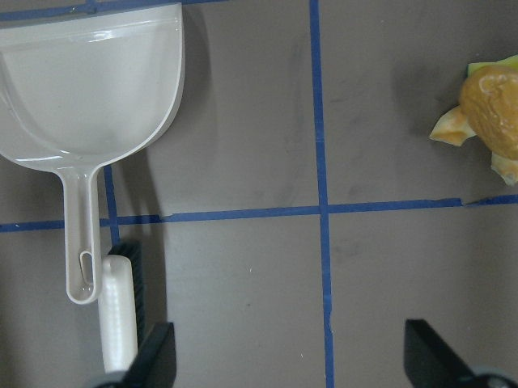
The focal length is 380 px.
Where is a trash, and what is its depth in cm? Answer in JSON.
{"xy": [490, 113], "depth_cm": 33.7}
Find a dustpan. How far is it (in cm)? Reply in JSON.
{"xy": [90, 90], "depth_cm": 41.7}
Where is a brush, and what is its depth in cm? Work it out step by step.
Position in the image: (122, 316)
Edges: (119, 243), (123, 370)
Size in pixels = √((123 − 119)² + (370 − 243)²) = 127 px
Actual size ≈ 13.3 cm
Depth = focal length × actual size ÷ size in pixels = 380 × 13.3 ÷ 127 = 39.8 cm
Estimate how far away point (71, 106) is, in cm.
42.0
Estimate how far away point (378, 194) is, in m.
0.419
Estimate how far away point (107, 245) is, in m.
0.438
